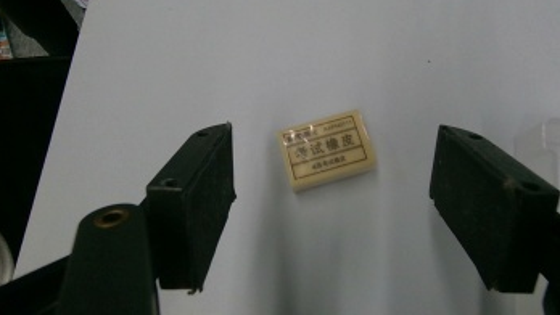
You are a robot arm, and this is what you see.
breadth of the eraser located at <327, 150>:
1.2 inches.
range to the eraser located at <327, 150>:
5.0 inches.
